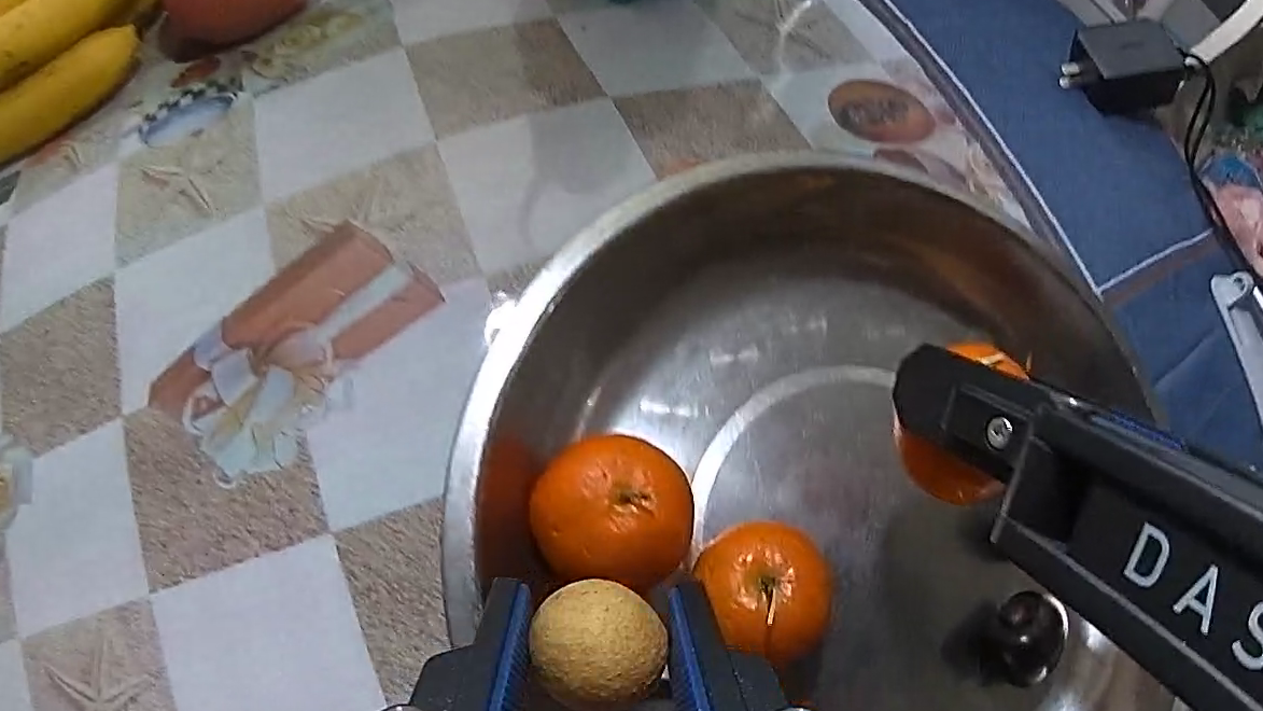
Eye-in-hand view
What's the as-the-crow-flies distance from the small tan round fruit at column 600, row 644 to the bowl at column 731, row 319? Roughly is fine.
Somewhere around 12 centimeters.

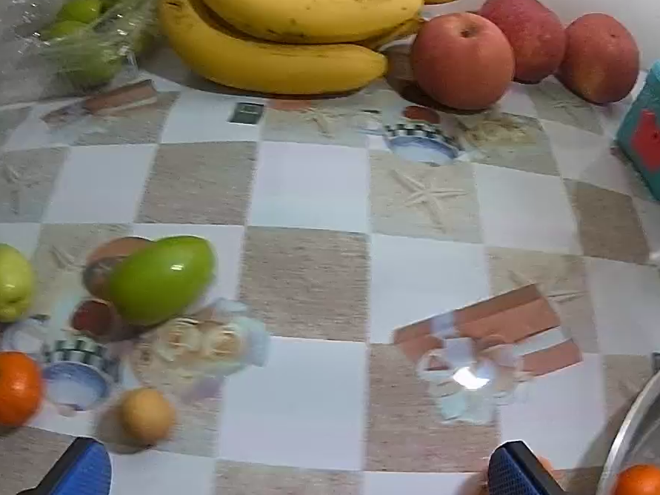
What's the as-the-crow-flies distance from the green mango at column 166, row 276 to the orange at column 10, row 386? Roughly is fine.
Somewhere around 9 centimeters.

